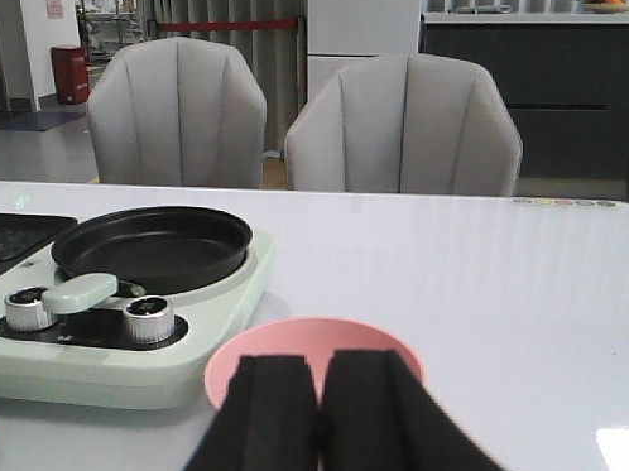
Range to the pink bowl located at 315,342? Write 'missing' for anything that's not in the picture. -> From where the picture was taken, the pink bowl located at 315,342 is about 0.430m away.
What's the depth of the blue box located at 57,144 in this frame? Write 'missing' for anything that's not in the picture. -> missing
